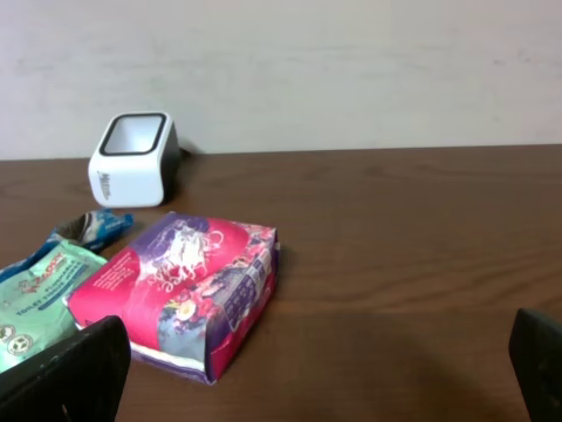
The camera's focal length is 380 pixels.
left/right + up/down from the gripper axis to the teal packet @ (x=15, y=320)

Left by 21.8 cm, down by 11.6 cm.

